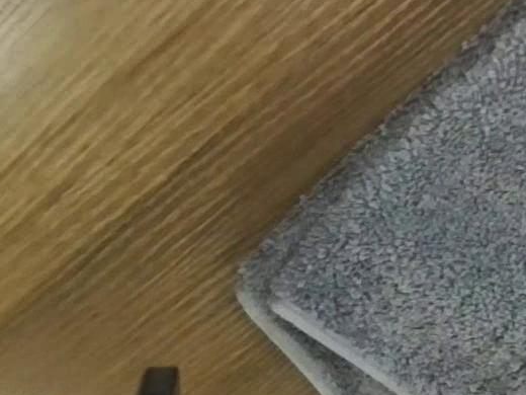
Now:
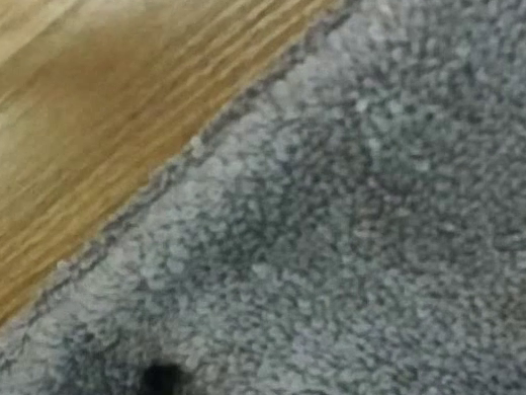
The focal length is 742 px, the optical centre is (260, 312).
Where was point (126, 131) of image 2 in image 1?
[335, 122]
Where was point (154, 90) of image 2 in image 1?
[352, 98]
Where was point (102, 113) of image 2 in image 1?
[322, 113]
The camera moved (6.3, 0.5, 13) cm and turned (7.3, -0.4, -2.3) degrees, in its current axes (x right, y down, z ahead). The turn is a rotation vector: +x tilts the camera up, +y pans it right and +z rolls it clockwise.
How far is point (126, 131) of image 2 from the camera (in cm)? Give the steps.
In image 1: (335, 122)
Lens distortion: small
With the camera's turn undone = (335, 122) rotated by (-7.3, 0.4, 2.3) degrees = (344, 223)
Shift in x = 344 - 126 = 218 px
Pixels from centre = 344 - 260 = 84 px
Depth = (focal length * move right - pixels from centre * move ahead) / shift = (742 * 6.3 - 84 * 13) / 218 = (4674.6 - 1092) / 218 = 3582.6 / 218 = 16.4 cm
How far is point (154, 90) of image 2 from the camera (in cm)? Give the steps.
In image 1: (352, 98)
Lens distortion: small
With the camera's turn undone = (352, 98) rotated by (-7.3, 0.4, 2.3) degrees = (361, 201)
Shift in x = 361 - 154 = 207 px
Pixels from centre = 361 - 260 = 101 px
Depth = (focal length * move right - pixels from centre * move ahead) / shift = (742 * 6.3 - 101 * 13) / 207 = (4674.6 - 1313) / 207 = 3361.6 / 207 = 16.2 cm
